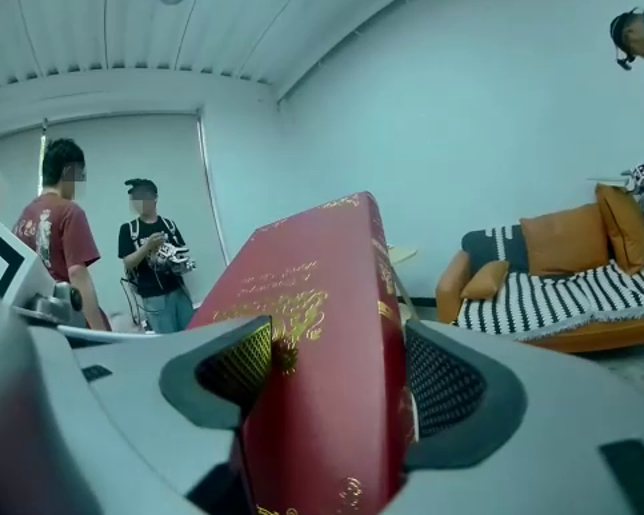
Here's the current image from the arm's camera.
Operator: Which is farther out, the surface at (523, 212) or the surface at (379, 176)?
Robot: surface at (379, 176)
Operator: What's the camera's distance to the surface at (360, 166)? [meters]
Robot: 1.80
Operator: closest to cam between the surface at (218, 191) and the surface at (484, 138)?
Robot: surface at (484, 138)
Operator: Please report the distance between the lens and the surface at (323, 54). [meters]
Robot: 1.46
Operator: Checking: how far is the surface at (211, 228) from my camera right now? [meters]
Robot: 2.05
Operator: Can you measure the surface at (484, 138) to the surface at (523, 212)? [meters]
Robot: 0.58
